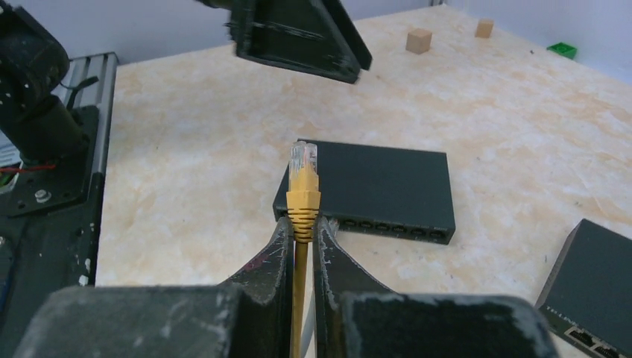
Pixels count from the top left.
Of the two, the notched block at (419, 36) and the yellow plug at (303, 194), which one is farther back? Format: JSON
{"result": "notched block"}

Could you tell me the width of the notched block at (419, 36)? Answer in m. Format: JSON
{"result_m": 0.041}

